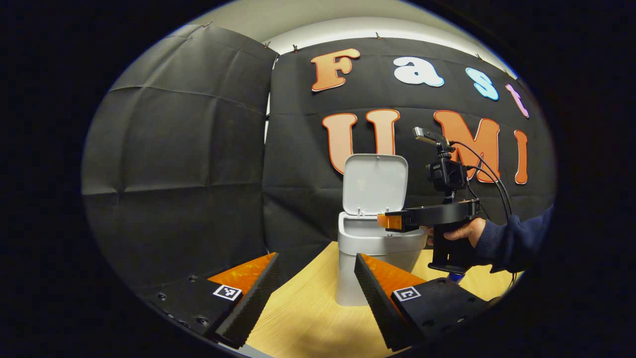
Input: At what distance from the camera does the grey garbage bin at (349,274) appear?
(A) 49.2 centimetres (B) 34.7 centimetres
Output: B
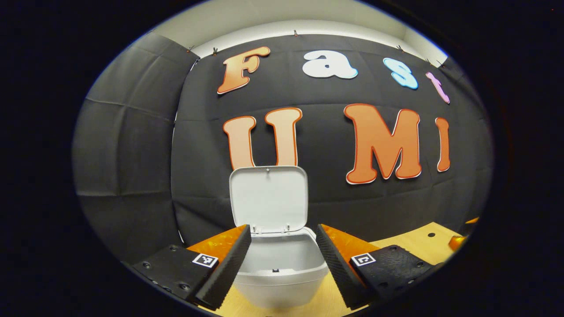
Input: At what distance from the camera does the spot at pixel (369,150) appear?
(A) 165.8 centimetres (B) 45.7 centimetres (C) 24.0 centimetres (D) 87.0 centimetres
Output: B
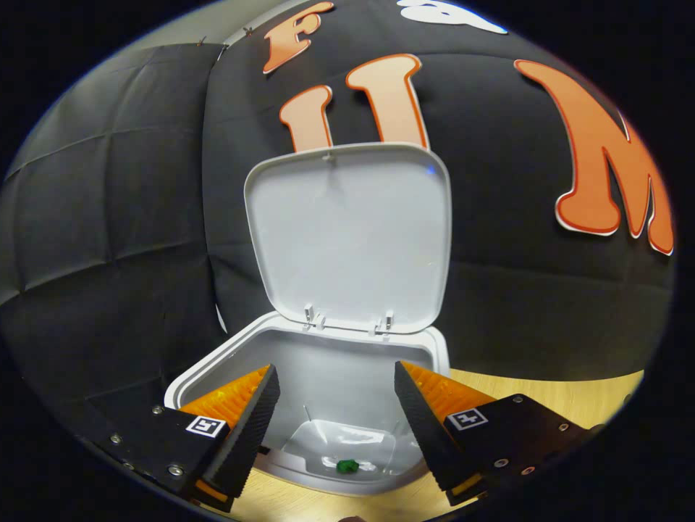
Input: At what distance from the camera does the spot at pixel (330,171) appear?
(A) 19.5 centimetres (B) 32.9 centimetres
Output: A
